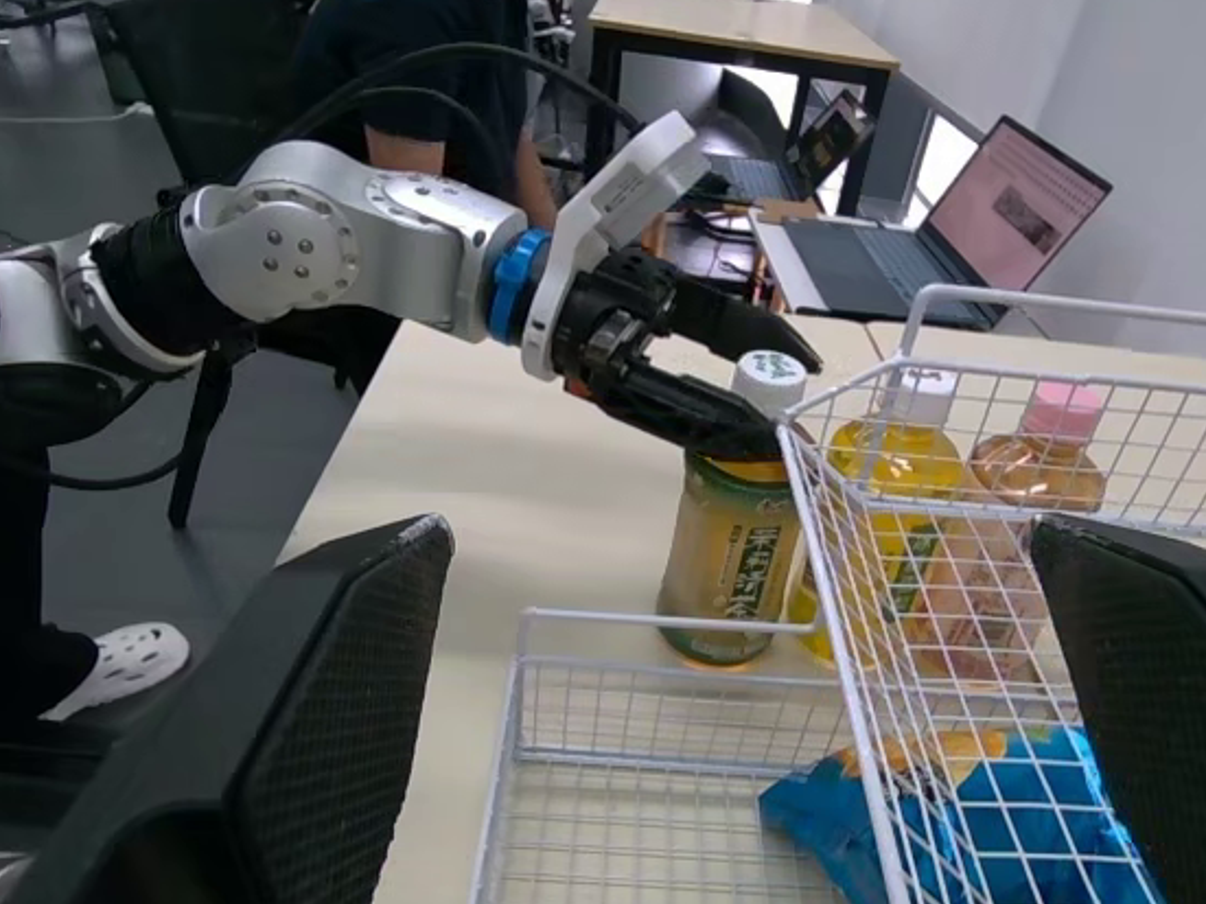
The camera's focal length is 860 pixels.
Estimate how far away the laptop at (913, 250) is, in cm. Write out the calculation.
True span: about 38.1 cm
Endpoints: (821, 295), (1086, 169)
Span in pixels = sqrt((1086 - 821)^2 + (295 - 169)^2) = 293 px
Distance from the camera = focal length * true span / span in pixels = 860 * 38.1 / 293 = 111.8 cm
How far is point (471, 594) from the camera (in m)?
0.430
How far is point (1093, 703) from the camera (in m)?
0.091
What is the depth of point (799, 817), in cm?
31.6
